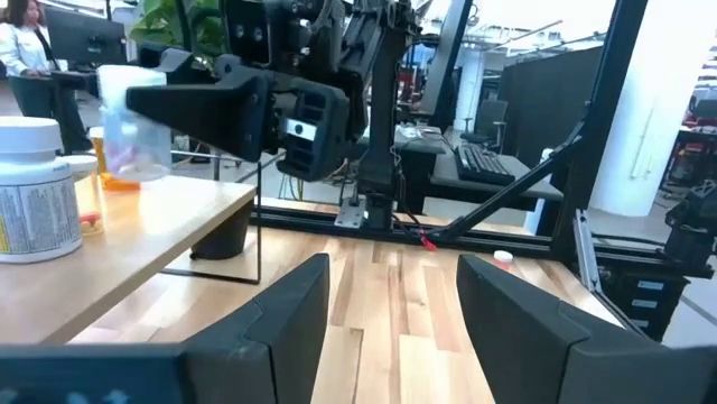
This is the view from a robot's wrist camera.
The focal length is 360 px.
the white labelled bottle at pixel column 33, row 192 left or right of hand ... left
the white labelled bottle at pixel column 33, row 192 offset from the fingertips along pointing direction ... 12 centimeters
